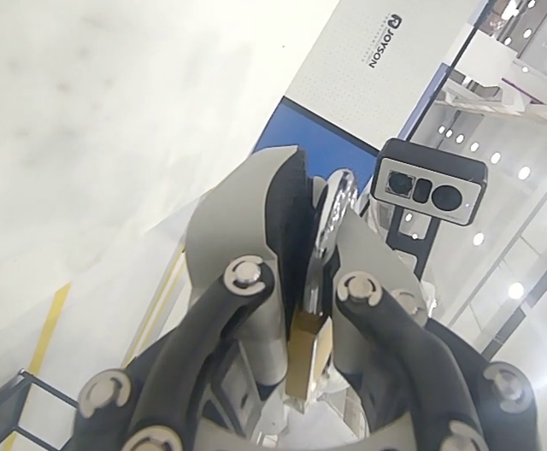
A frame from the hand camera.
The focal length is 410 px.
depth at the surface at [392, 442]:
6.5 cm.
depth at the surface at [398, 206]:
25.9 cm.
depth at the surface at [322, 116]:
302.2 cm.
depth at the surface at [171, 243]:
329.9 cm.
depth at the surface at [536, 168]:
568.2 cm.
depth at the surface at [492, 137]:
653.0 cm.
